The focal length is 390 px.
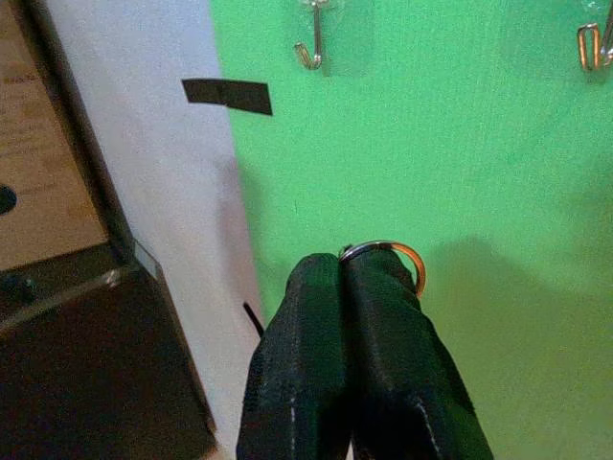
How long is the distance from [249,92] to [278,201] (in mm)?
66

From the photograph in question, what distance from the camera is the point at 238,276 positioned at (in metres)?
0.351

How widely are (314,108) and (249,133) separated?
0.069 m

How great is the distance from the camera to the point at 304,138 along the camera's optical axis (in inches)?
7.65

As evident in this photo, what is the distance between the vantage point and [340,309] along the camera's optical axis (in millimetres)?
73

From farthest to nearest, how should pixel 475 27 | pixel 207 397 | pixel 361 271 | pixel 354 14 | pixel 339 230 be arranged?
pixel 207 397 > pixel 339 230 > pixel 354 14 > pixel 475 27 > pixel 361 271

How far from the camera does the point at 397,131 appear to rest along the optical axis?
0.481 ft

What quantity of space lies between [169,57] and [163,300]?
474mm

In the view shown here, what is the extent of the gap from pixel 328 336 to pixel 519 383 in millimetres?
120

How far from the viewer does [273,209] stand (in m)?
0.249

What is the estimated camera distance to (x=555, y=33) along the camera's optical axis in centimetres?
9.7

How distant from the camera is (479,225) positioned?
0.439 feet

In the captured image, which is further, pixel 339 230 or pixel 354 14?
pixel 339 230

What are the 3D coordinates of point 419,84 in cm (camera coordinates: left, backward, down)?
(-3.9, -13.2, -4.8)

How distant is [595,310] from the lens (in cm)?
11.4

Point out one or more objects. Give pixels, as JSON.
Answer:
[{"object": "key ring", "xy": [397, 257]}]

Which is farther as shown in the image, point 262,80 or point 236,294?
point 236,294

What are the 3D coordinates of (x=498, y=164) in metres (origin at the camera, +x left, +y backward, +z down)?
(-0.060, -0.121, -0.019)
